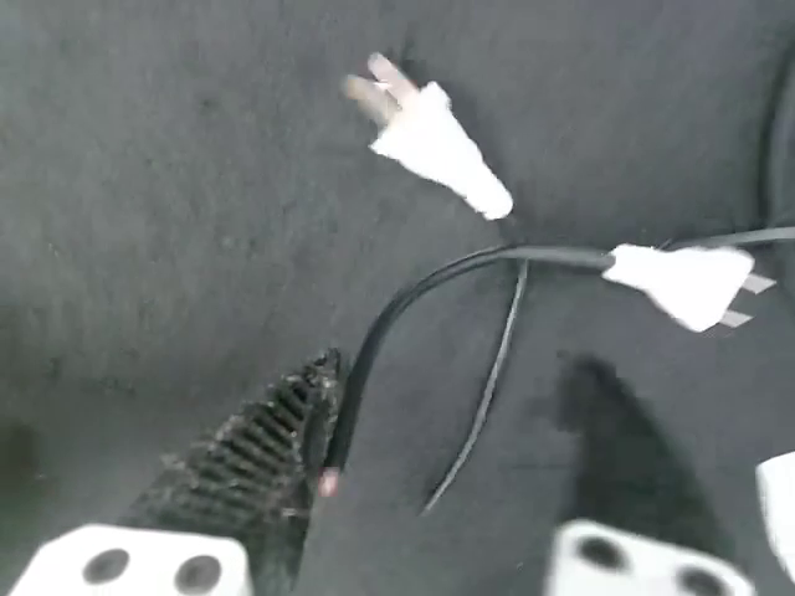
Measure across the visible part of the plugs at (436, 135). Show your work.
Physical span ≈ 4.8 cm
Edge pixels: (343, 80), (487, 166)
Span in pixels = sqrt((487 - 343)^2 + (166 - 80)^2) = 168 px
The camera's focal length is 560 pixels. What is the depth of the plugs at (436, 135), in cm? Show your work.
Depth = focal length * physical span / span in pixels = 560 * 4.8 / 168 = 16.0 cm
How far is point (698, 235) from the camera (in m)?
0.177
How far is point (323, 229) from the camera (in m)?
0.178
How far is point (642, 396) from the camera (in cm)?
20.4
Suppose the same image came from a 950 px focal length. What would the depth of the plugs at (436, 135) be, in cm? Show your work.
Depth = focal length * physical span / span in pixels = 950 * 4.8 / 168 = 27.1 cm
